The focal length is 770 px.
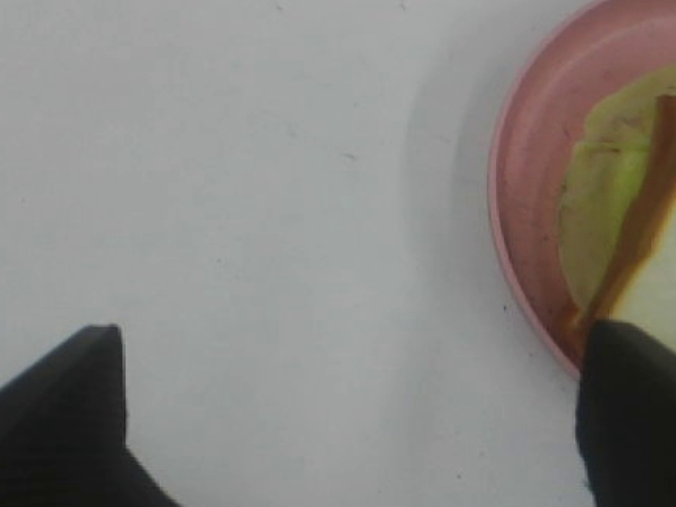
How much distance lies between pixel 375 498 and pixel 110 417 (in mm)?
236

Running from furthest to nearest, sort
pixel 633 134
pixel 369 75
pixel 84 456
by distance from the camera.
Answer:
pixel 369 75 → pixel 633 134 → pixel 84 456

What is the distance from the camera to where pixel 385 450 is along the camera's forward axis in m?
0.34

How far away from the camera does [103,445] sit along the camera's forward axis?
0.11 meters

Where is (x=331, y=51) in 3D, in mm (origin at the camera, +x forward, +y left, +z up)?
(358, 3, 95)

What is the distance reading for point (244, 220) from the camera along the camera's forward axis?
347 mm

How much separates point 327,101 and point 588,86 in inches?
4.67

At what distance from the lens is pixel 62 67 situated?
35.5 centimetres

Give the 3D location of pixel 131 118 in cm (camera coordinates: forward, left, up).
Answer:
(35.2, 9.5, 6.2)

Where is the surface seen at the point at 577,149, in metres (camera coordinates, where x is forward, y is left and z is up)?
(0.333, -0.104, 0.045)

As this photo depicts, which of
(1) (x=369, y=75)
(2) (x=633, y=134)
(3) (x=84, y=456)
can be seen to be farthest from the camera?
(1) (x=369, y=75)

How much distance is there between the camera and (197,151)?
1.150ft

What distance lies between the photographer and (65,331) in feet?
1.12

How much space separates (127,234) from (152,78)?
0.241 feet

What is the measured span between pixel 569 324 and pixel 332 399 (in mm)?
104

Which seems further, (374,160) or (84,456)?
(374,160)

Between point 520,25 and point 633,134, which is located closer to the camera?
point 633,134

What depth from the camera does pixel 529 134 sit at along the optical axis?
344 millimetres

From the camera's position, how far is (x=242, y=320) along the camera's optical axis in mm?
341

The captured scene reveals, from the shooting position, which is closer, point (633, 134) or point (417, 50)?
point (633, 134)

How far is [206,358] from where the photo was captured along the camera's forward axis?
0.34 meters

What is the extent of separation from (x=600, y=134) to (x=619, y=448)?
9.77 inches

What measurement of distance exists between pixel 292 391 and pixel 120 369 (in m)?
0.22
